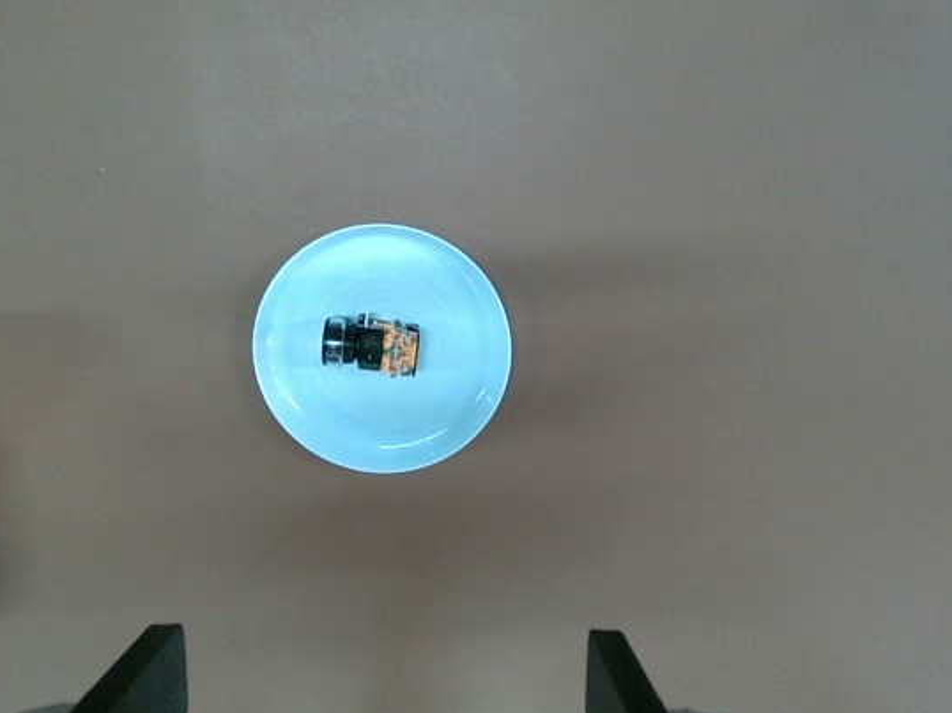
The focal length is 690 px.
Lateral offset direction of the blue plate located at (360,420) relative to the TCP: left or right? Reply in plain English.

The blue plate located at (360,420) is positioned to the gripper's left.

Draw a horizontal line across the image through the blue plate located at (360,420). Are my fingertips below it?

Yes.

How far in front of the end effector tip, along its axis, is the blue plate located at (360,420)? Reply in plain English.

The forward distance from the fingertips along the gripper's pointing direction to the blue plate located at (360,420) is 0.359 meters.

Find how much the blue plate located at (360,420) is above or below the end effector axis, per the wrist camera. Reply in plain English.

In the eye-in-hand camera, the up/down gap between the gripper's aim and the blue plate located at (360,420) is 0.001 meters up.

